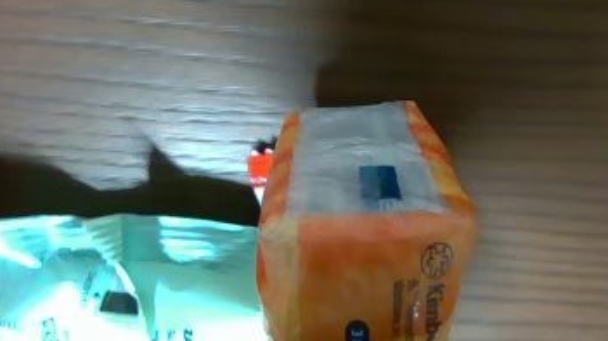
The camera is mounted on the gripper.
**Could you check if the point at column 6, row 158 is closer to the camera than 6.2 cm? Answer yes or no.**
No

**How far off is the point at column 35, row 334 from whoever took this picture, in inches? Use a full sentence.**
Relative to the camera, the point at column 35, row 334 sits at a depth of 4.7 in.

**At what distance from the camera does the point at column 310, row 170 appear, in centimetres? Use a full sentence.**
The point at column 310, row 170 has a depth from the camera of 7.7 cm.

